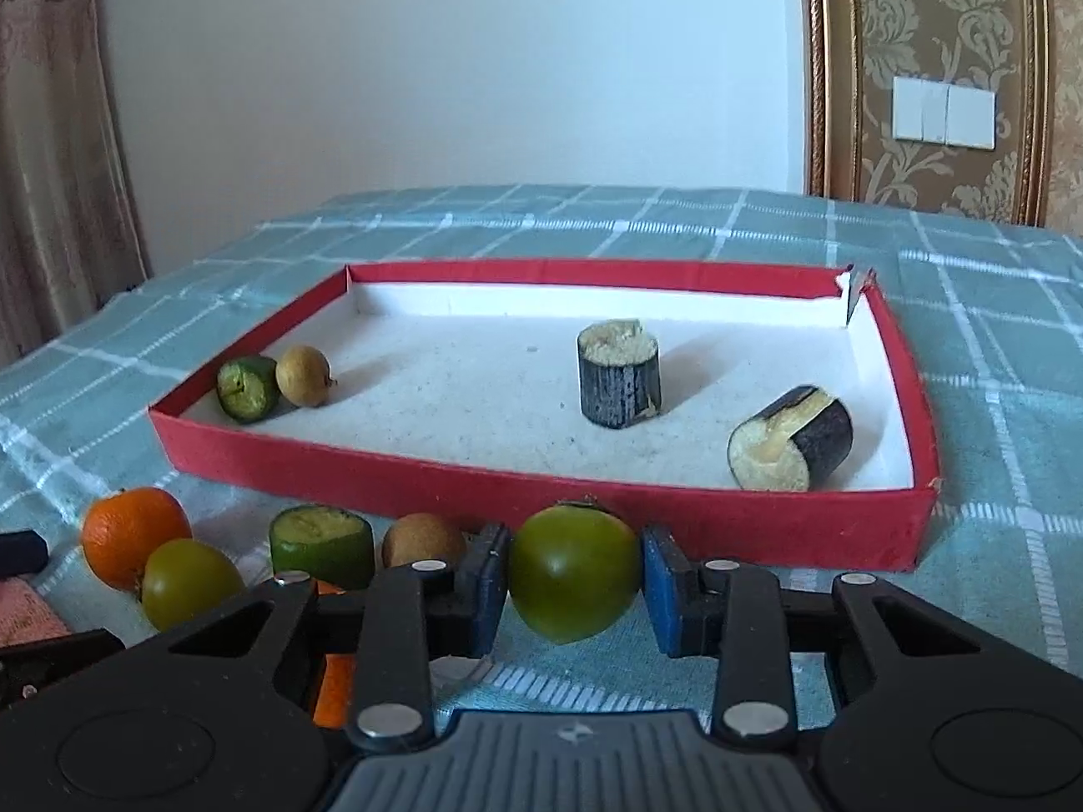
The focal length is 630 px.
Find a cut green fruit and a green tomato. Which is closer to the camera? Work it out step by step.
Cut green fruit: at (327, 541), depth ≈ 16.8 cm
Green tomato: at (572, 556), depth ≈ 12.6 cm
Depths: 12.6 < 16.8
Closer: green tomato
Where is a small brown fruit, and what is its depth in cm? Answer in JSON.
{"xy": [304, 368], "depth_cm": 28.0}
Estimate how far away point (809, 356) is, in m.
0.302
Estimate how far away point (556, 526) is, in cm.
13.0
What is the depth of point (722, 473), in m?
0.229
